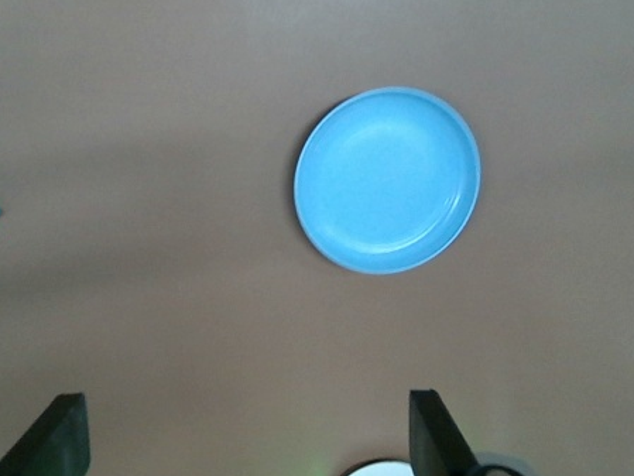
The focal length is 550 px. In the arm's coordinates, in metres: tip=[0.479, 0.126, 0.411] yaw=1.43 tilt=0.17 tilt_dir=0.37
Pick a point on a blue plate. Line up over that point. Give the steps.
Blue plate: pixel (387, 175)
Going straight down, the gripper lands at: (236, 153)
Error right in the image ≈ 0.159 m
Error up in the image ≈ -0.028 m
Image right, in the arm's axes = (cos(yaw), sin(yaw)) = (cos(1.43), sin(1.43)) = (0.140, 0.990)
Image up, in the arm's axes = (-sin(yaw), cos(yaw)) = (-0.990, 0.140)
Move = error right × image right + error up × image up = 0.159 × (0.140, 0.990) + (-0.028) × (-0.990, 0.140) = (0.050, 0.153) m
Goal = tip + move = (0.479, 0.126) + (0.050, 0.153) = (0.529, 0.279) m
Length of the move = √(0.050² + 0.153²) = 0.161 m
Lined up to begin with (within 0.02 m)? 0.161 ≥ 0.02, so no
